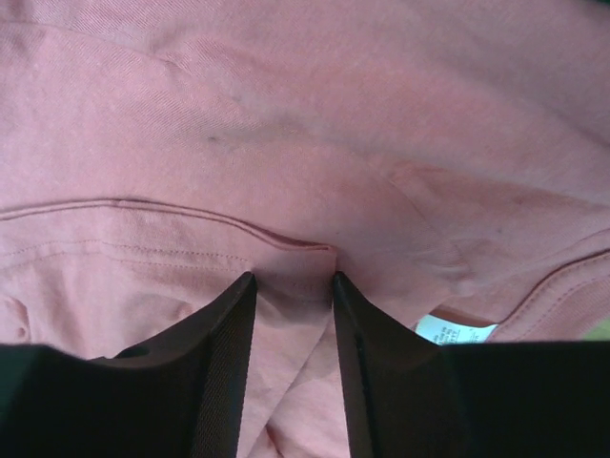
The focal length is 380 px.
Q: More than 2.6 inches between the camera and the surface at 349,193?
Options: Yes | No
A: Yes
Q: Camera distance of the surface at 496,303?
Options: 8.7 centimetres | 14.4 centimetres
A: 14.4 centimetres
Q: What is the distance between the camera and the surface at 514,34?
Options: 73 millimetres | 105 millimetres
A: 73 millimetres
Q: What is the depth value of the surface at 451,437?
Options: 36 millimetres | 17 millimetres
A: 36 millimetres
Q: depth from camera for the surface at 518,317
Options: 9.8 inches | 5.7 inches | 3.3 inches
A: 5.7 inches
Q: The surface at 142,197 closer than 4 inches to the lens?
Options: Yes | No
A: No
